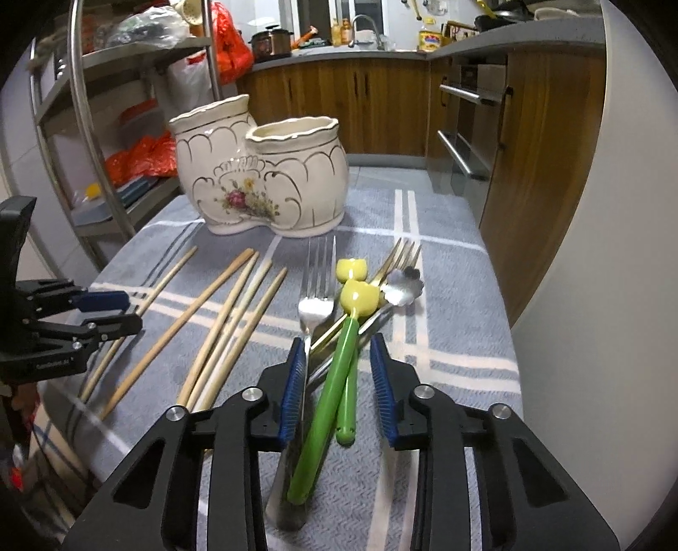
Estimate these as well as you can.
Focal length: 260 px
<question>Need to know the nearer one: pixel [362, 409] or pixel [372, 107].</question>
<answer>Pixel [362, 409] is nearer.</answer>
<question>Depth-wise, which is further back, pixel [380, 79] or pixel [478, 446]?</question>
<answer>Farther: pixel [380, 79]</answer>
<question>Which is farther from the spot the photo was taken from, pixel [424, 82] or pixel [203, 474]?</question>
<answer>I think pixel [424, 82].</answer>
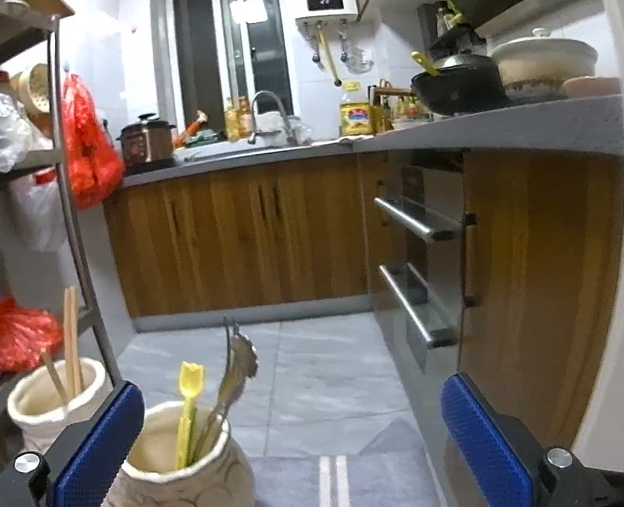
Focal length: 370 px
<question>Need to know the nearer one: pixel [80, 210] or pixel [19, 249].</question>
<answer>Pixel [19, 249] is nearer.</answer>
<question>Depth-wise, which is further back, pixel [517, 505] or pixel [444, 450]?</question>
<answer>Farther: pixel [444, 450]</answer>
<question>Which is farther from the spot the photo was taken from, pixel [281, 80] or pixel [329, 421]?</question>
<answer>I think pixel [281, 80].</answer>
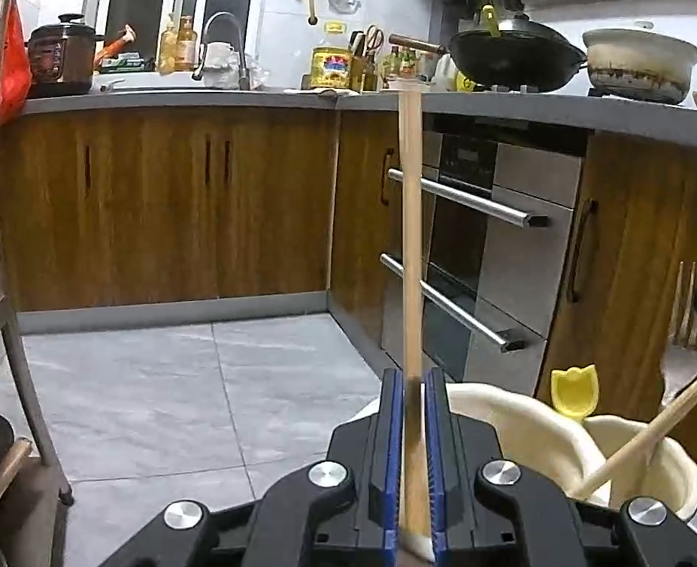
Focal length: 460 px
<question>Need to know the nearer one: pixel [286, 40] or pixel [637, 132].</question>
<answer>Pixel [637, 132] is nearer.</answer>
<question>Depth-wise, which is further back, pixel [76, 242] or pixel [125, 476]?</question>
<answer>Farther: pixel [76, 242]</answer>
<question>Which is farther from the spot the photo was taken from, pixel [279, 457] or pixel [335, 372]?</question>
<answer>I think pixel [335, 372].</answer>
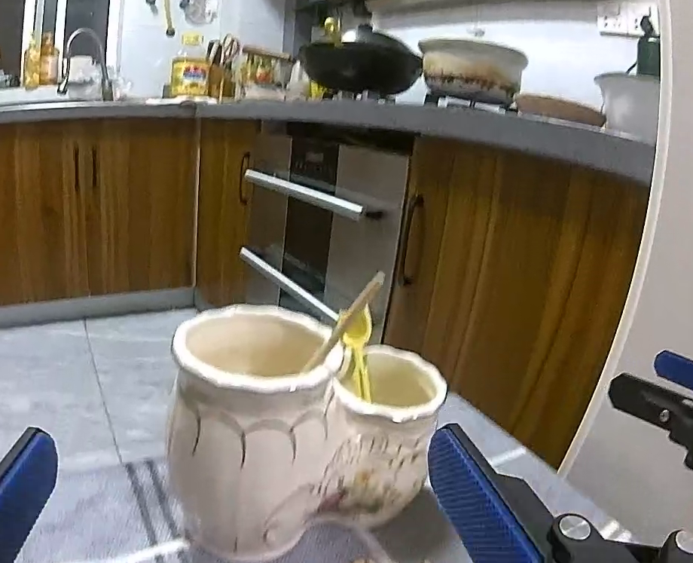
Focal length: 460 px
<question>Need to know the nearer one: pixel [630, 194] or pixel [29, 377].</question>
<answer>Pixel [630, 194] is nearer.</answer>
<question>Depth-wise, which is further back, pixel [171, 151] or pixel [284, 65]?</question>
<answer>Farther: pixel [284, 65]</answer>
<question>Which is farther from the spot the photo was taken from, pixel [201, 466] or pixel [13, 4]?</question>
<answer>I think pixel [13, 4].</answer>
